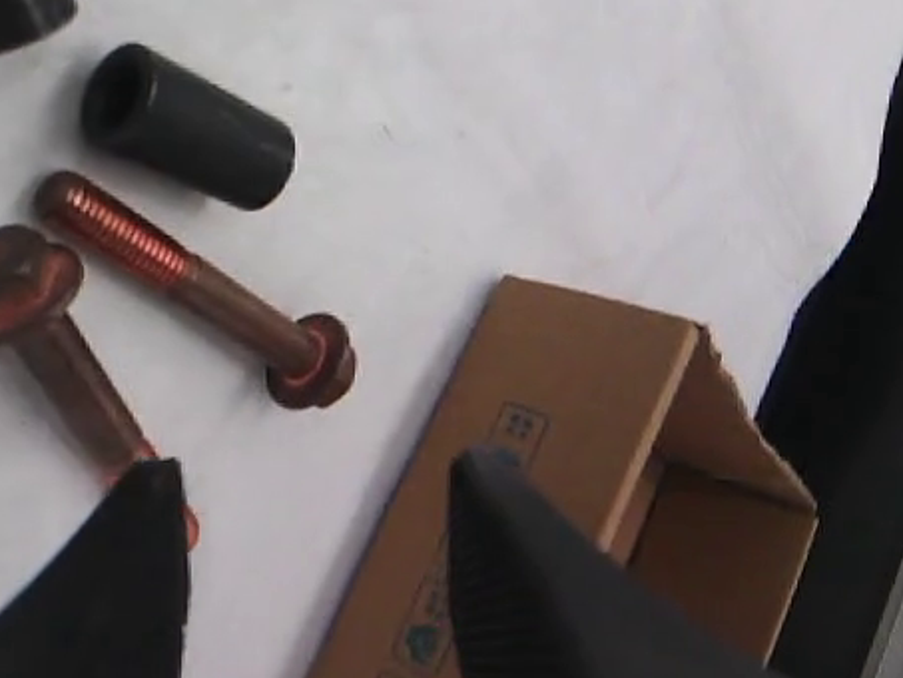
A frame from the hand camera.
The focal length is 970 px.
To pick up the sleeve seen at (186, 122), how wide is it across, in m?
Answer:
0.017 meters
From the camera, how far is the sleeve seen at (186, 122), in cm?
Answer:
15.5 centimeters
